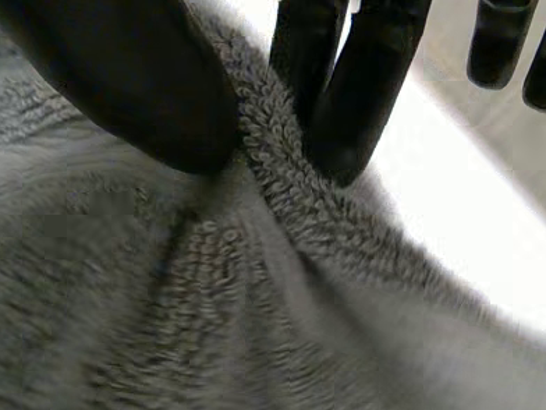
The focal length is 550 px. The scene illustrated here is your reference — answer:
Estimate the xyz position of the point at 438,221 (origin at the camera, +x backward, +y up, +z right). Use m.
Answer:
(-0.392, -0.012, 0.121)

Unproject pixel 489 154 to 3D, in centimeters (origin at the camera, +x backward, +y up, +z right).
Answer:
(-61.3, 5.9, 24.9)

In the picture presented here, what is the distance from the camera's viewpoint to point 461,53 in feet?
2.09

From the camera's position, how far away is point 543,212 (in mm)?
573

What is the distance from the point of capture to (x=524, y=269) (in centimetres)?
42.7

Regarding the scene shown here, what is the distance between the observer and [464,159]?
1.766ft

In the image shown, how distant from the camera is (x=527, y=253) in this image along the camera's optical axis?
45.7cm

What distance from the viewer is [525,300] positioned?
1.256ft

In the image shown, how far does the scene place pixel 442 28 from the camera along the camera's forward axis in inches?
25.75

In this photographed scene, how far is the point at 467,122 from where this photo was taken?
634 millimetres

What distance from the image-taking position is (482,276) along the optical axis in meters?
0.37

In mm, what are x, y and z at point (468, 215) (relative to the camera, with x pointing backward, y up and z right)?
(-435, -8, 160)
